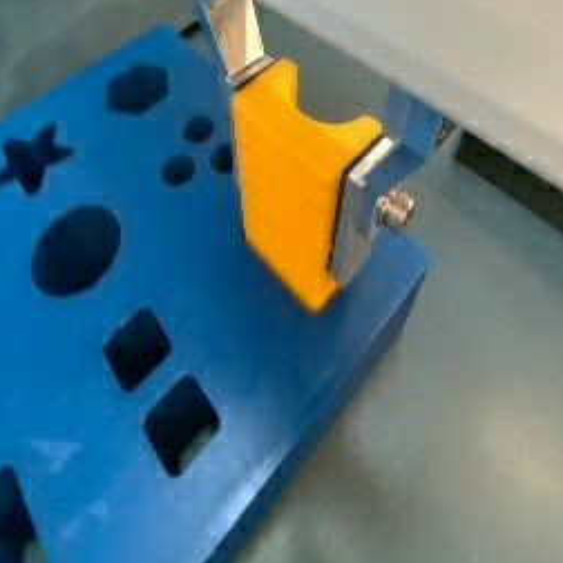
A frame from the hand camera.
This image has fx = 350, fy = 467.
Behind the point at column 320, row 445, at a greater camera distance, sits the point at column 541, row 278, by 0.041 m.
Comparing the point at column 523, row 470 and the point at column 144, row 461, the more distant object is the point at column 523, row 470.
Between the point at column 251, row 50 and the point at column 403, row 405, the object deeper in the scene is the point at column 403, row 405.
